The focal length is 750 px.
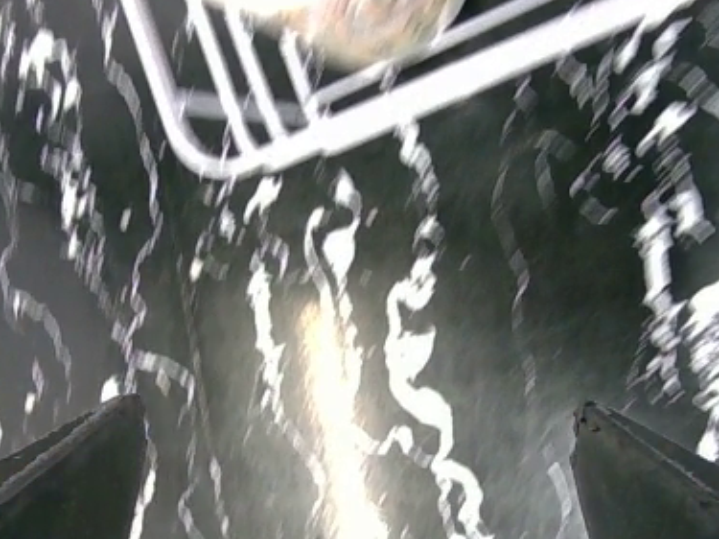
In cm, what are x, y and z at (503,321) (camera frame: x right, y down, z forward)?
(6.7, 2.5, 35.0)

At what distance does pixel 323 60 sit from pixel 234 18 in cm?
5.2

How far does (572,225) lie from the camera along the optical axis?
0.339 meters

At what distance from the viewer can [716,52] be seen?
0.318 metres

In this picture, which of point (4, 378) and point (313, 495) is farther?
point (4, 378)

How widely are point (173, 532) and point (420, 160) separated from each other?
0.798ft

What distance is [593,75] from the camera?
33.3 cm

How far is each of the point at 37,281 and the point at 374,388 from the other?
20.4 centimetres

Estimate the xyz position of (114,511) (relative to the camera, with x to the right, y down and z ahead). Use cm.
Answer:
(-4.3, 4.2, 12.9)

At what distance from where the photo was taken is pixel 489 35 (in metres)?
0.344

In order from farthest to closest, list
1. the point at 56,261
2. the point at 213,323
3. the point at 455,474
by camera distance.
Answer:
the point at 56,261 → the point at 213,323 → the point at 455,474

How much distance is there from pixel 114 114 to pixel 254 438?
0.186 metres

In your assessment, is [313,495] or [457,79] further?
[313,495]

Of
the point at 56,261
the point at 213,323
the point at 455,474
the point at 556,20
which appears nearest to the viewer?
the point at 556,20

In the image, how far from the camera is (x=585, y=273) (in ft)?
1.109

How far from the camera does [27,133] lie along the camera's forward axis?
419 millimetres

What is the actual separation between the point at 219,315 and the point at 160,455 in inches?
3.47

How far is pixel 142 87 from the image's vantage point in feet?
1.303

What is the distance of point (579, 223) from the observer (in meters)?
0.337

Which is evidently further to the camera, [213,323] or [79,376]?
[79,376]

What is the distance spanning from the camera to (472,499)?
1.177ft

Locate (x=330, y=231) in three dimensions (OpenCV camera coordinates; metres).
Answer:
(-0.014, -0.018, 0.372)

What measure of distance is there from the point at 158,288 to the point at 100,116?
97 mm
